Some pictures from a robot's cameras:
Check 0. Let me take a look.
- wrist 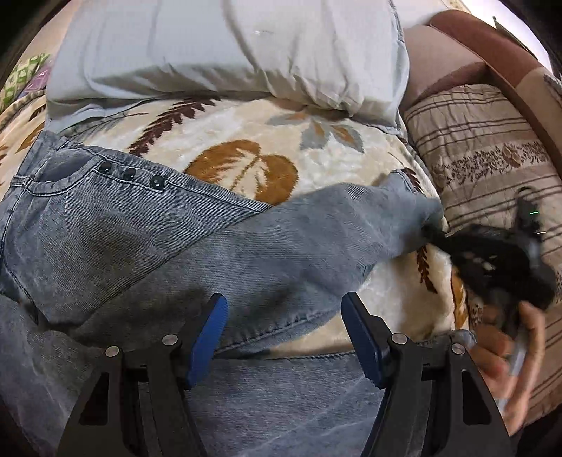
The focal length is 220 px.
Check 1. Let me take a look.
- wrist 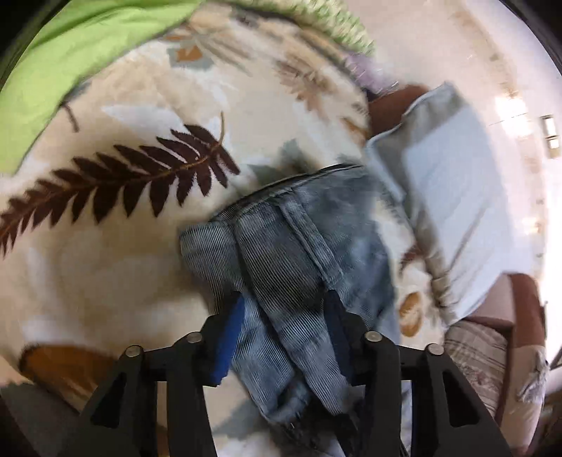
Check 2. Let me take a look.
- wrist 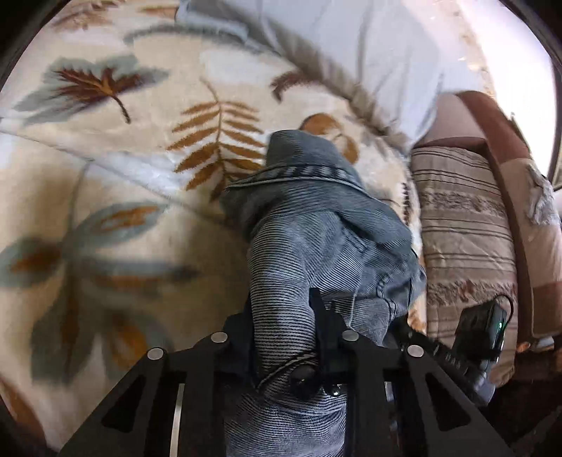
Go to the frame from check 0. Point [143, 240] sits 12.6 cm from the camera.
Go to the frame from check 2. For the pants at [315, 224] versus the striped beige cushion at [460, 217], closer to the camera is the pants.
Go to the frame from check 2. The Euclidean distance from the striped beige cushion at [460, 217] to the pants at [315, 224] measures 56.4 cm.
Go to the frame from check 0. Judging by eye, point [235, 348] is 12.3 cm from the camera.
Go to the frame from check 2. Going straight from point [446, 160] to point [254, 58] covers 65.2 cm.
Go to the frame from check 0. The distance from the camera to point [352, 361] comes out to 13.7 cm.
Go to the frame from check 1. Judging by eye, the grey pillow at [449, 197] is 27.4 cm from the camera.
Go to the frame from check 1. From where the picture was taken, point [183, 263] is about 10.1 cm away.
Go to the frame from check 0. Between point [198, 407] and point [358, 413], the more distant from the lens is point [358, 413].
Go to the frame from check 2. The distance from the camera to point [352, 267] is 12.1 cm.
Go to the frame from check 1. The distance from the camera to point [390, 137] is 29.1 cm.
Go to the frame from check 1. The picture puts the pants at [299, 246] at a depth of 12.0 cm.
